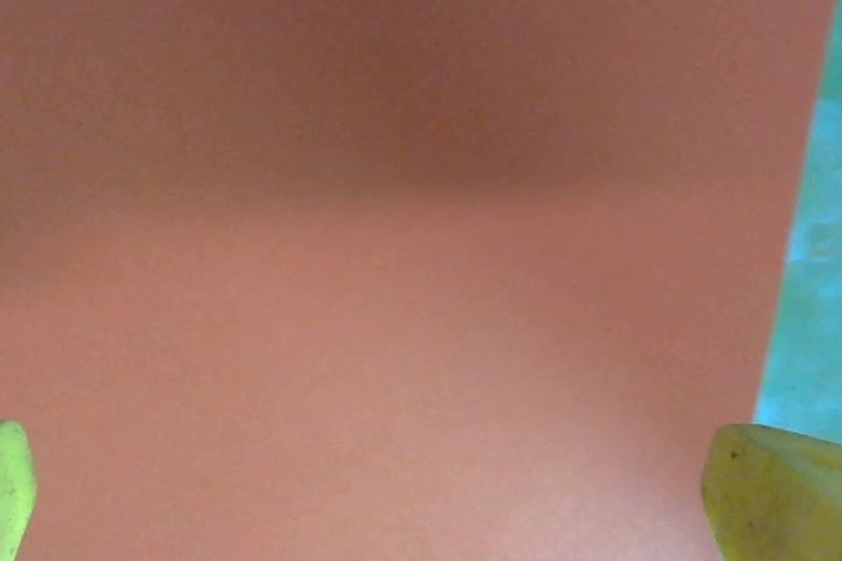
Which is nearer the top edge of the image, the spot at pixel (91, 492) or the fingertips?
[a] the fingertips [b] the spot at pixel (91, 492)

a

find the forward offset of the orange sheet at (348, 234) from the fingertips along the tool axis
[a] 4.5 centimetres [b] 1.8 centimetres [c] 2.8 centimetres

a

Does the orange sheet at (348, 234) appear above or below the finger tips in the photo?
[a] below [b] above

b

